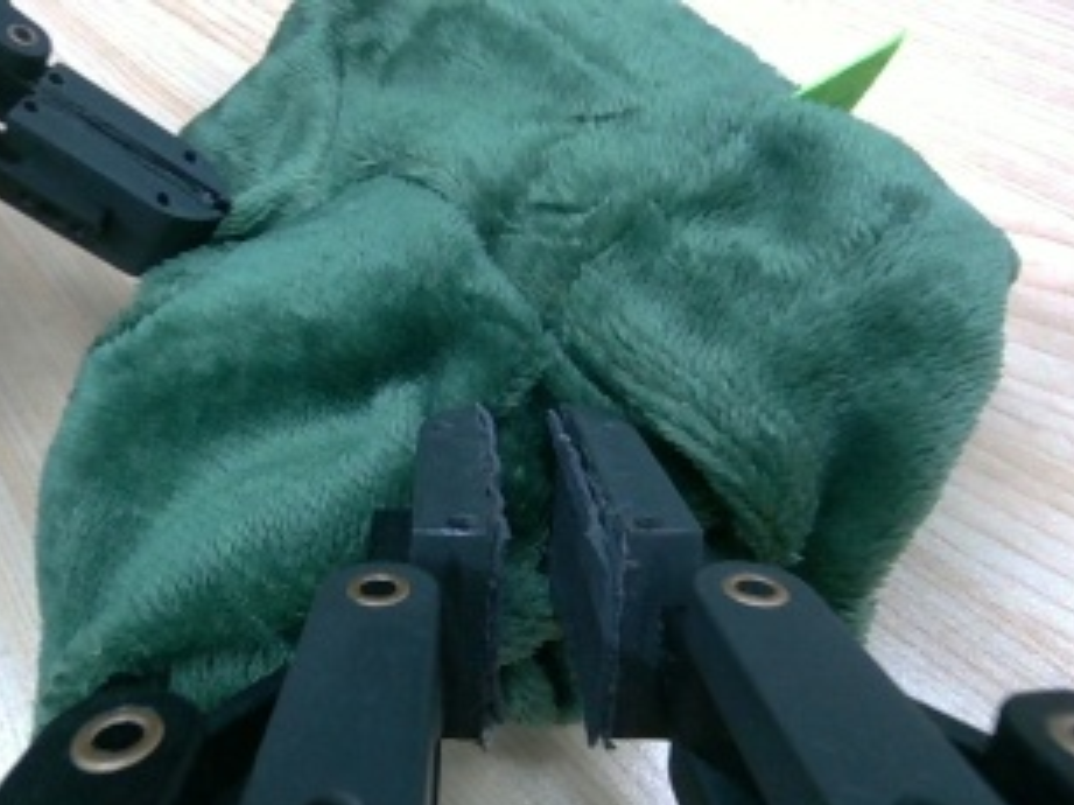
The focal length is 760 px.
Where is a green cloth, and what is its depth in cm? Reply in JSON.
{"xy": [554, 264], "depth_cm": 11.1}
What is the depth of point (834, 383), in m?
0.112
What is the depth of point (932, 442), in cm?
9.9
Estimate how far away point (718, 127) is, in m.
0.110
